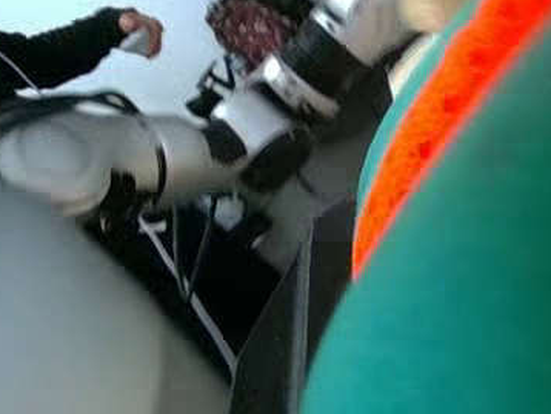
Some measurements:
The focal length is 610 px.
point (357, 307) depth value (millimetres)	74
point (425, 200)–point (297, 148) distance (millimetres)	386
depth at point (451, 236) (millimetres)	66
